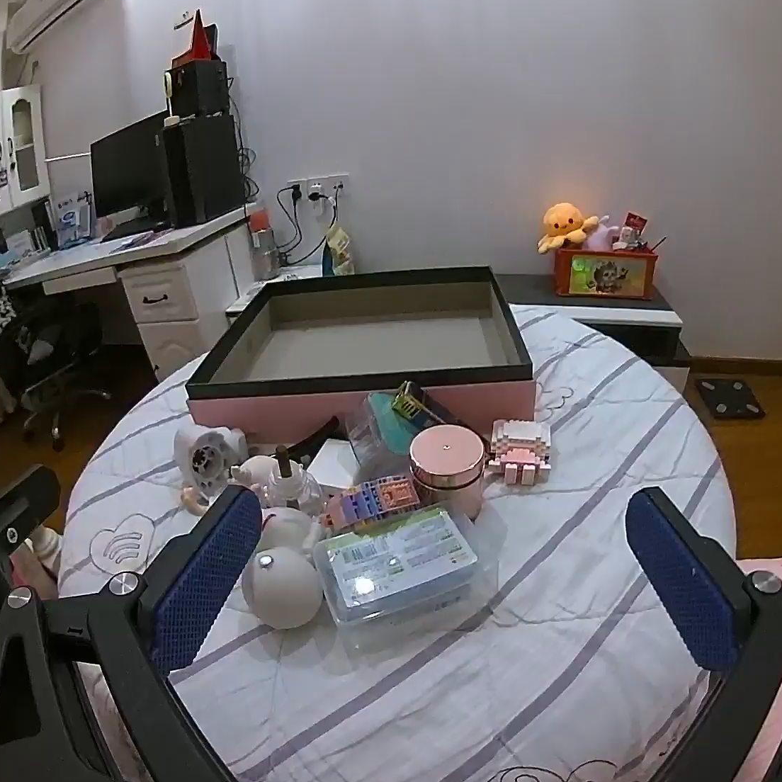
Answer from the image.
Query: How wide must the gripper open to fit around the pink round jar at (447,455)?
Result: 4.2cm
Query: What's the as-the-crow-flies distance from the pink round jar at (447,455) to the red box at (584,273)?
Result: 120.7cm
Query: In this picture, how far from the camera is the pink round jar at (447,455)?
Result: 25.3cm
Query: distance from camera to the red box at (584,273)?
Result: 131.5cm
